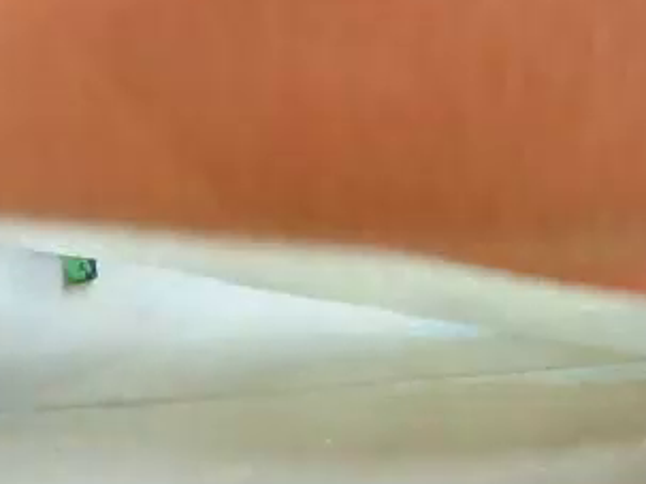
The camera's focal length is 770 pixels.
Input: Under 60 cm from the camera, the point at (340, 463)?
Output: yep
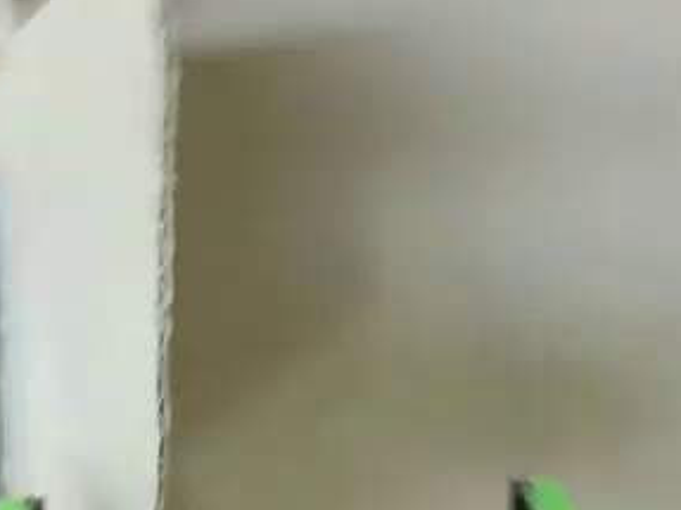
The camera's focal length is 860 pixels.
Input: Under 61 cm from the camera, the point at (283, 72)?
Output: yep
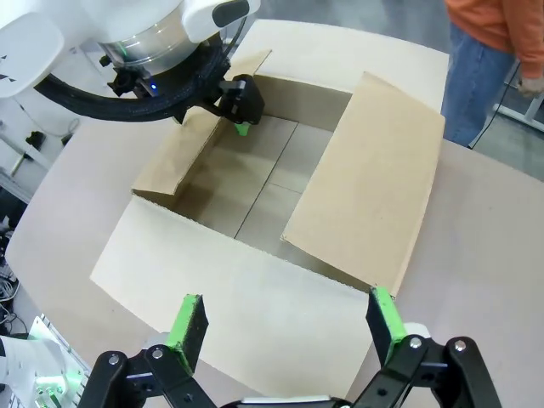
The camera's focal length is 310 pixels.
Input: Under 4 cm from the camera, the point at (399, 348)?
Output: nope
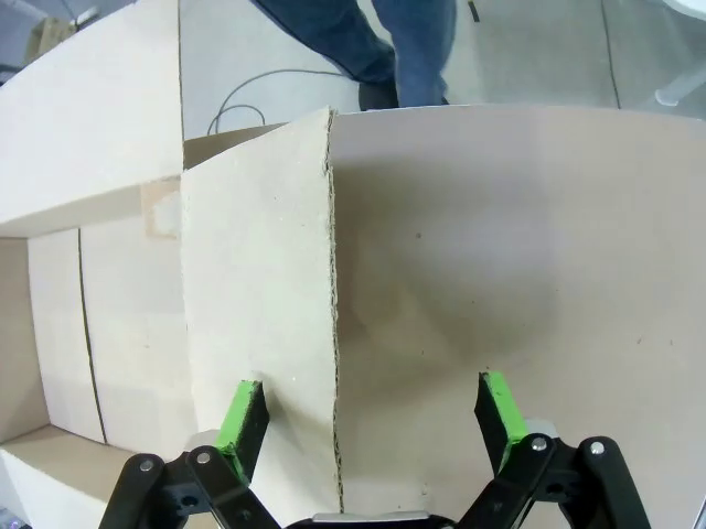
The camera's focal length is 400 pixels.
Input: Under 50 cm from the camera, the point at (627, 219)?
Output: yep
